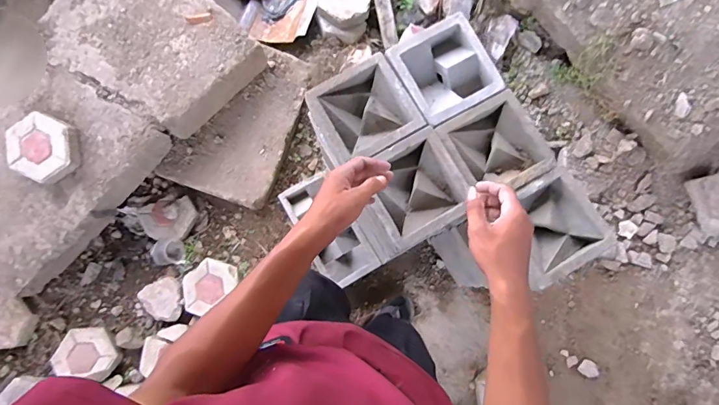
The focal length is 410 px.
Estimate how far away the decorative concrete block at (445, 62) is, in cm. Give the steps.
Endpoints: (421, 30), (469, 108)
Physical size ≈ 20.9 cm
Apparent size = √((469 - 421)² + (108 - 30)²) = 92 px
Distance from the camera = focal length × physical size / apparent size = 410 × 20.9 / 92 = 93.1 cm
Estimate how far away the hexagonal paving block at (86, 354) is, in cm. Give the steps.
Endpoints: (50, 358), (122, 358)
Physical size ≈ 25.1 cm
Apparent size = 122 - 50 = 72 px
Distance from the camera = focal length × physical size / apparent size = 410 × 25.1 / 72 = 142.9 cm
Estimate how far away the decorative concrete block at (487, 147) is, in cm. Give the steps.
Endpoints: (472, 107), (522, 187)
Physical size ≈ 21.0 cm
Apparent size = √((522 - 472)² + (187 - 107)²) = 94 px
Distance from the camera = focal length × physical size / apparent size = 410 × 21.0 / 94 = 91.6 cm
